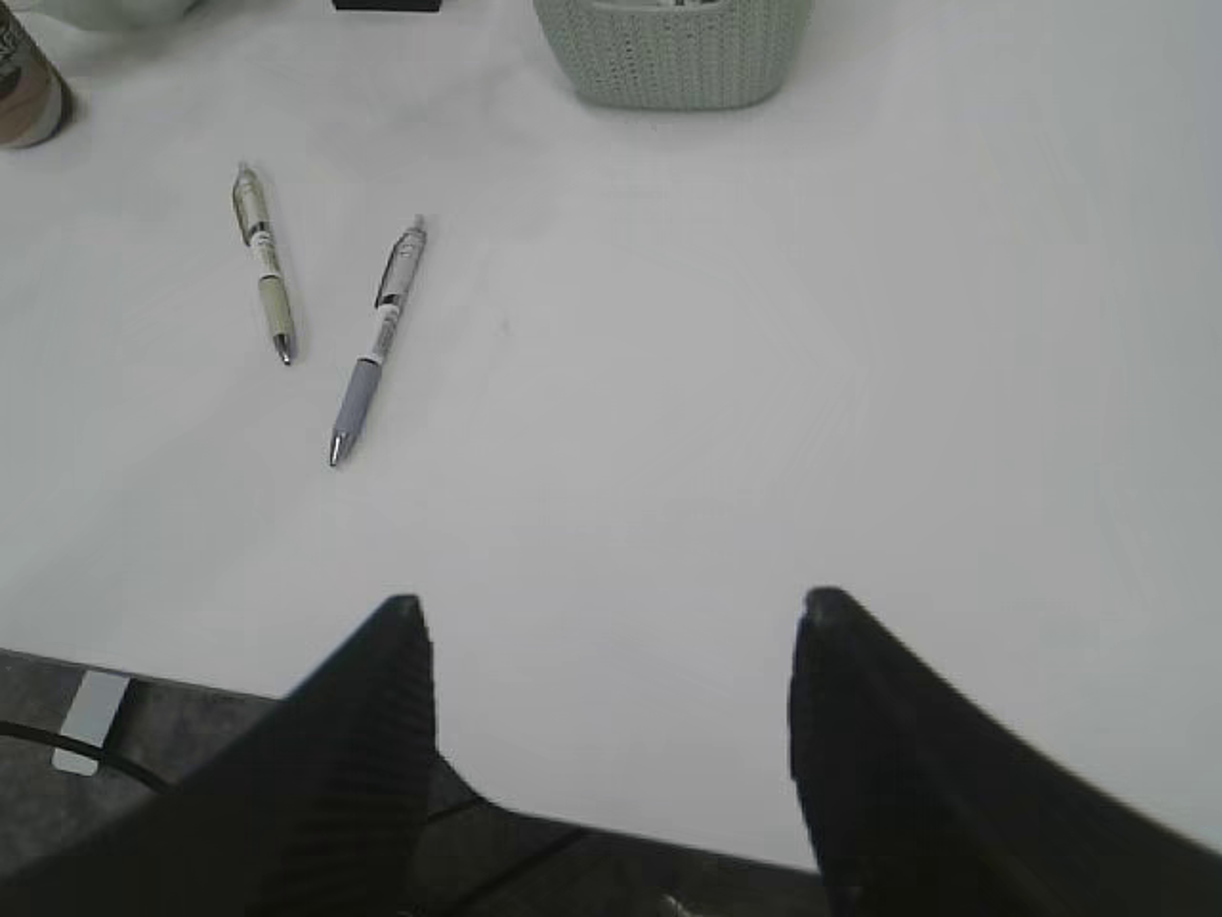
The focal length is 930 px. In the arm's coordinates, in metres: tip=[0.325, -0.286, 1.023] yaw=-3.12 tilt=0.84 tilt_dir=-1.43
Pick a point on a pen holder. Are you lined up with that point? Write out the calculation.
Pen holder: pixel (652, 52)
Where the gripper would land, going straight down: (684, 756)
Error right in the picture ≈ -0.001 m
Error up in the picture ≈ 0.337 m
Picture right, in the arm's axes = (cos(yaw), sin(yaw)) = (cos(-3.12), sin(-3.12)) = (-1.000, -0.022)
Picture up, in the arm's axes = (-sin(yaw), cos(yaw)) = (0.022, -1.000)
Move = error right · picture right + error up · picture up = -0.001 · (-1.000, -0.022) + 0.337 · (0.022, -1.000) = (0.008, -0.337) m
Target = tip + move = (0.325, -0.286) + (0.008, -0.337) = (0.333, -0.623) m
Distance to move = √(0.008² + (-0.337)²) = 0.337 m
Lined up (within 0.02 m)? 0.337 ≥ 0.02, so no
